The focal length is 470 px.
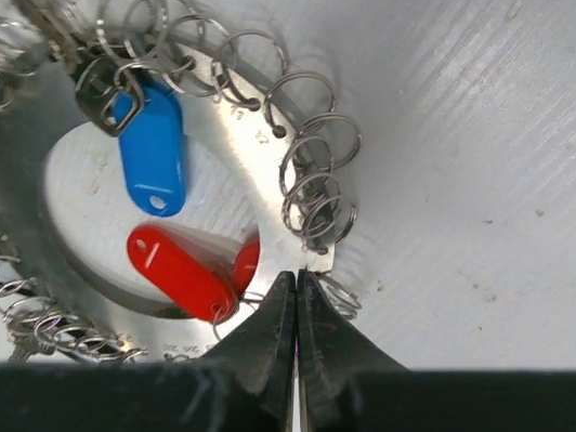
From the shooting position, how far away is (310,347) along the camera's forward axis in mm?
85

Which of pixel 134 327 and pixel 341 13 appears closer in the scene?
pixel 341 13

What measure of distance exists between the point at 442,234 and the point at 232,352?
105 mm

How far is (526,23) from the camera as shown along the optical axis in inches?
4.88

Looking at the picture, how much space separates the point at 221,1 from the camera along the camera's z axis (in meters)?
0.134

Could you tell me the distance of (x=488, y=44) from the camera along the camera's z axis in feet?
0.422

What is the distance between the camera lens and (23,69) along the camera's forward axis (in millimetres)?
152

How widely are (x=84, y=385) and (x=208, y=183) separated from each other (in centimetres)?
13.7

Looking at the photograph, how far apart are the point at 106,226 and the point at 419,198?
4.70 inches

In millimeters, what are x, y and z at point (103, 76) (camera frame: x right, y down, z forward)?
(-57, -43, 145)

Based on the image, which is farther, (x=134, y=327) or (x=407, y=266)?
(x=134, y=327)

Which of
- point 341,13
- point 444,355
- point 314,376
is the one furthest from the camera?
point 444,355

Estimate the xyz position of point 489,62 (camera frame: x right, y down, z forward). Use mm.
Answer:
(57, -43, 131)

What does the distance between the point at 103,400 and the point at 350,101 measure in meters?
0.126

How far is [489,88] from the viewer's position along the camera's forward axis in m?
0.135

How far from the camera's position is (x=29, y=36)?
0.148m

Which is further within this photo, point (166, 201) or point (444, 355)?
point (444, 355)

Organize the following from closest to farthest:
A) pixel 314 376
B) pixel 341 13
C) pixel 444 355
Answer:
pixel 314 376
pixel 341 13
pixel 444 355

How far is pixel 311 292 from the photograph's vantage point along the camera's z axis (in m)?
0.119

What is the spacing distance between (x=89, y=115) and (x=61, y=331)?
11.1 cm

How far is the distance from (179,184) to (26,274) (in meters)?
0.090

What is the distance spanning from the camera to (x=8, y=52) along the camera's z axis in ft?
0.499

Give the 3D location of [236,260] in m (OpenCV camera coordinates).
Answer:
(-0.020, 0.017, 0.181)
